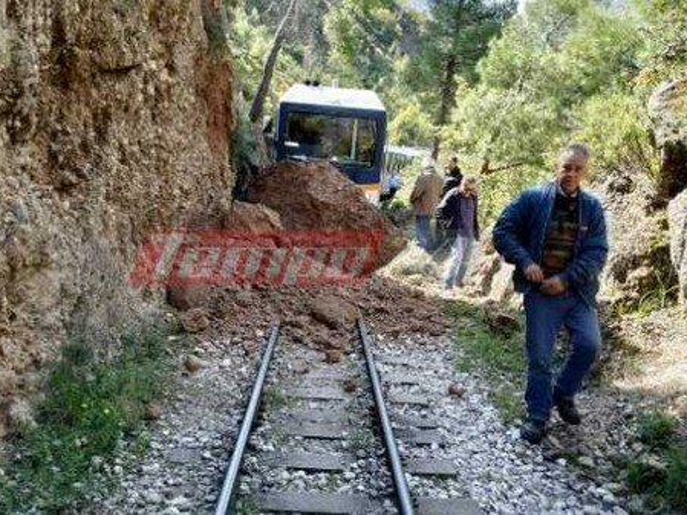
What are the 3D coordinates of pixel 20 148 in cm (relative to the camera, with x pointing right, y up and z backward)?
(-240, 81, -583)

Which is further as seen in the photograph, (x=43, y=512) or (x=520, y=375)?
(x=520, y=375)

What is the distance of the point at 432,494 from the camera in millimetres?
5092

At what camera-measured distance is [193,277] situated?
9346mm

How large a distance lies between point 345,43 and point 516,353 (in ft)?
108

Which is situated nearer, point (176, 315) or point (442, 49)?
point (176, 315)

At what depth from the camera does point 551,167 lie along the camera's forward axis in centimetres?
1811

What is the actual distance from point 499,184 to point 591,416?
1555cm

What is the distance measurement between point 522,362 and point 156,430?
3.88 metres

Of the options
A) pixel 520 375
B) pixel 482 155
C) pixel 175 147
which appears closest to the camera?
pixel 520 375

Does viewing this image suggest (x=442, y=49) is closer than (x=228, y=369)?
No

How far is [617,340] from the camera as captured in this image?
26.3 ft

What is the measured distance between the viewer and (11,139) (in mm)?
5659

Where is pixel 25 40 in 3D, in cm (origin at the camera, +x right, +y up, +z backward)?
(-223, 152, -549)

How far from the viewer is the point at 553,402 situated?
244 inches

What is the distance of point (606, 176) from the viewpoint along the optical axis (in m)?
10.6

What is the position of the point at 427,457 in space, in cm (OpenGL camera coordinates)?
(59, -141, -562)

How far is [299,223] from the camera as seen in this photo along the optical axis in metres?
12.0

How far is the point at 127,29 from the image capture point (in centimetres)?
752

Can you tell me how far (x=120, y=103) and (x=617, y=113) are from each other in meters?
8.06

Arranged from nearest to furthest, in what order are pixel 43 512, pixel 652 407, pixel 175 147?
pixel 43 512 < pixel 652 407 < pixel 175 147

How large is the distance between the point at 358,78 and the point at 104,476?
130 feet

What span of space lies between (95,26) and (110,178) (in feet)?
4.56
